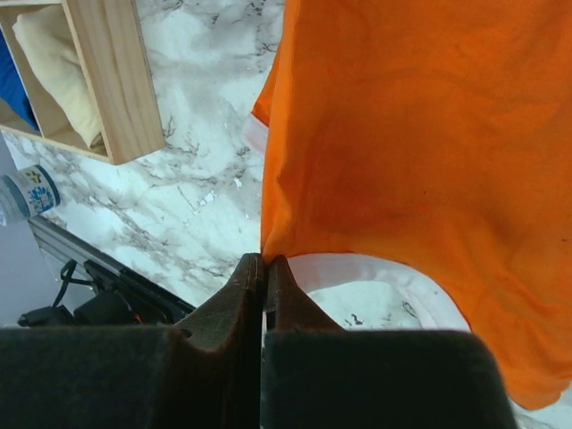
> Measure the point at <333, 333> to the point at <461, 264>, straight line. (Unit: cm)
~18.4 centimetres.
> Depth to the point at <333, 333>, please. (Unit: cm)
~3.3 centimetres.
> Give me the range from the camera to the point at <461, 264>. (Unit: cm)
~19.4 centimetres.
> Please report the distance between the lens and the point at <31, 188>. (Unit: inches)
~19.4 inches.
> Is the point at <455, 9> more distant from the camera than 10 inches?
No.
